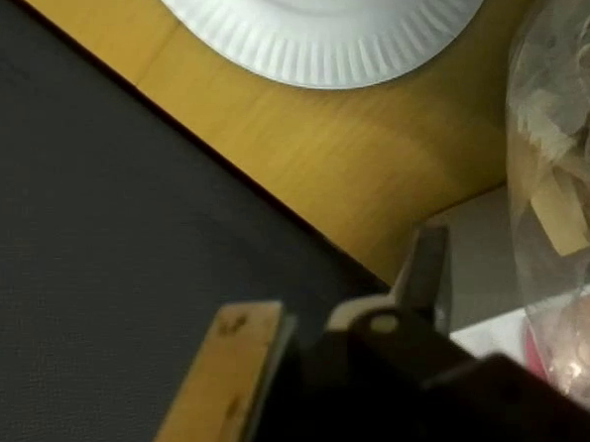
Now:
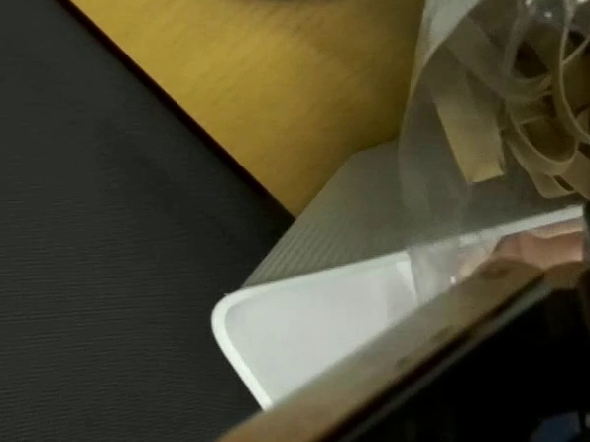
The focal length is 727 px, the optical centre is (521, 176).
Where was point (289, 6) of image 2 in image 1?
[359, 95]
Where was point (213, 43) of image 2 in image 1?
[294, 134]
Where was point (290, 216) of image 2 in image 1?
[378, 280]
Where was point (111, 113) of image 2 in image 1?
[208, 206]
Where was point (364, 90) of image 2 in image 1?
[433, 161]
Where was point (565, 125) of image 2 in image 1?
out of view
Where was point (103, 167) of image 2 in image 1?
[208, 257]
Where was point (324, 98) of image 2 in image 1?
[398, 171]
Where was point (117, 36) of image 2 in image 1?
[207, 137]
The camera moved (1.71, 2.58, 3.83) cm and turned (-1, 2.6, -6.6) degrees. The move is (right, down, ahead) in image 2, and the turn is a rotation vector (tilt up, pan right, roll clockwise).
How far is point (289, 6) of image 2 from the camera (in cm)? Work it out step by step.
Match in image 1: (359, 95)
Lens distortion: small
Without the rotation = (359, 95) rotated by (1, -2.6, 6.6) degrees = (335, 61)
Parallax in y = 61 - 6 = 55 px
Pixels from centre = 61 - 176 = -115 px
Depth = (focal length · move down - pixels from centre · move ahead) / parallax = (727 · 2.58 - (-115) · 3.83) / 55 = (1875.66 - (-440.45)) / 55 = 2316.11 / 55 = 42.1 cm
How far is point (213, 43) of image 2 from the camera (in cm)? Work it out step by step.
Match in image 1: (294, 134)
Lens distortion: small
Without the rotation = (294, 134) rotated by (1, -2.6, 6.6) degrees = (264, 92)
Parallax in x = 264 - 213 = 51 px
Pixels from centre = 264 - 521 = -257 px
Depth = (focal length · move right - pixels from centre · move ahead) / parallax = (727 · 1.71 - (-257) · 3.83) / 51 = (1243.17 - (-984.31)) / 51 = 2227.48 / 51 = 43.7 cm
